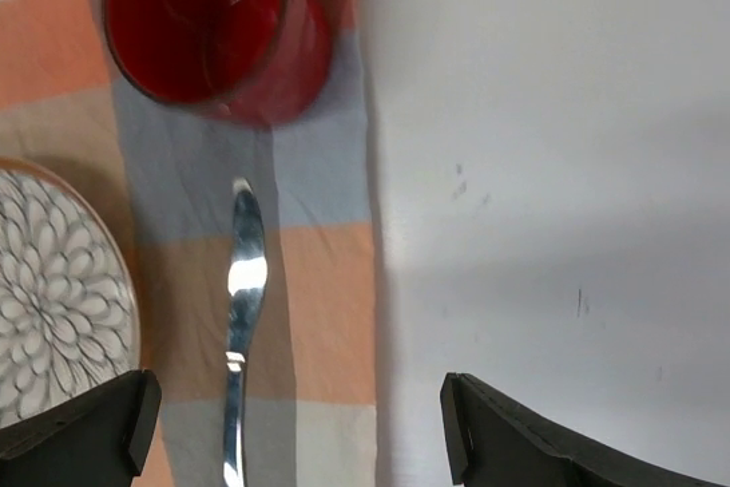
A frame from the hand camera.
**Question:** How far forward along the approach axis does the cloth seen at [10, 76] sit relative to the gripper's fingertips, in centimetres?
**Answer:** 26.0 cm

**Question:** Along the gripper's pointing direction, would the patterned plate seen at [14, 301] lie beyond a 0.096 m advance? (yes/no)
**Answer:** Yes

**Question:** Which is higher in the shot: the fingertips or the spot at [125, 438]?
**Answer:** The fingertips

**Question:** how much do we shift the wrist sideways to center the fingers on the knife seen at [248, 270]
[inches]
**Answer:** Left: 1.5 in

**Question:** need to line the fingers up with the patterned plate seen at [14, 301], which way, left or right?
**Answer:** Left

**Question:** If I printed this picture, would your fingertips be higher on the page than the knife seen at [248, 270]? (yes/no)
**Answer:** No

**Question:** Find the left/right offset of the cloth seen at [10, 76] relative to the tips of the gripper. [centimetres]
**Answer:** Left: 20.0 cm

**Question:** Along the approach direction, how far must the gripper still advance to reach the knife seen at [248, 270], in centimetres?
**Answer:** 14.5 cm

